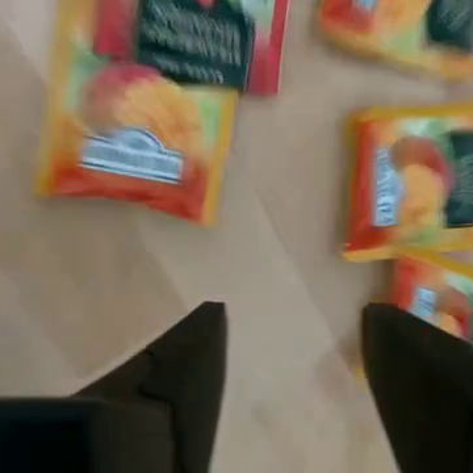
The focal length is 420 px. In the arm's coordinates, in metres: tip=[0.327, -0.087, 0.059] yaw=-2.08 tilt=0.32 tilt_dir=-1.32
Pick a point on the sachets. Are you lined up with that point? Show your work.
Sachets: at (417, 178)
Spot straight below the gripper: (242, 263)
Gap right in the image: about 0.076 m
Gap up in the image: about 0.034 m
Image right, in the arm's axes = (cos(yaw), sin(yaw)) = (cos(-2.08), sin(-2.08)) = (-0.487, -0.873)
Image up, in the arm's axes = (-sin(yaw), cos(yaw)) = (0.873, -0.487)
Move = gap right * image right + gap up * image up = 0.076 * (-0.487, -0.873) + 0.034 * (0.873, -0.487) = (-0.007, -0.083) m
Target = tip + move = (0.327, -0.087) + (-0.007, -0.083) = (0.320, -0.170) m
Length of the move = sqrt((-0.007)^2 + (-0.083)^2) = 0.083 m
Lined up (within 0.02 m)? 0.083 >= 0.02, so no
